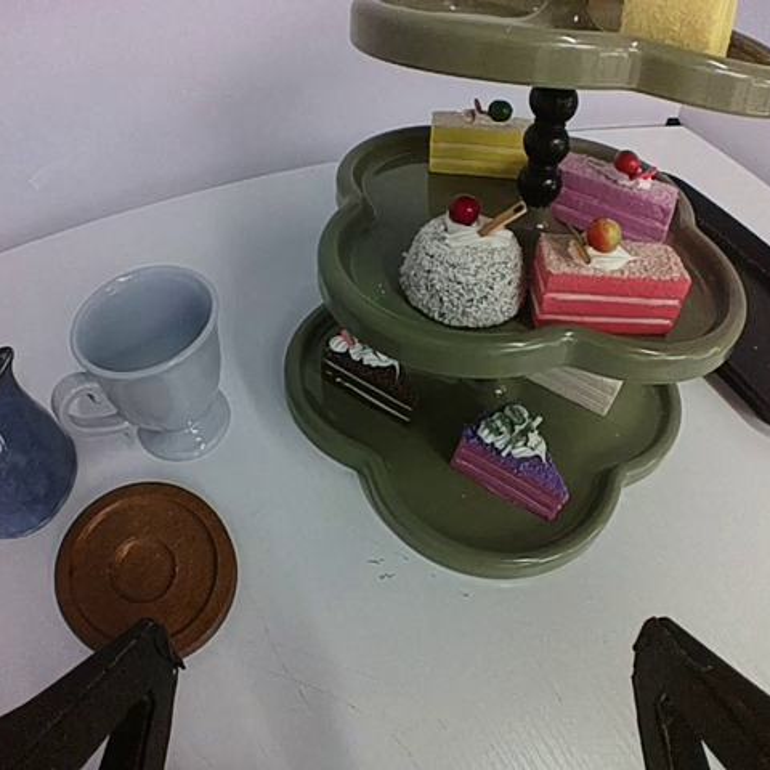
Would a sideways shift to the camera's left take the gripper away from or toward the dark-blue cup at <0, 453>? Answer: toward
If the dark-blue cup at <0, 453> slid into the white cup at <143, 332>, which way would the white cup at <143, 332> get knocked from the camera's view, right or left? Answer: right
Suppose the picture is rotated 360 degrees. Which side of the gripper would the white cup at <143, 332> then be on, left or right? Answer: left
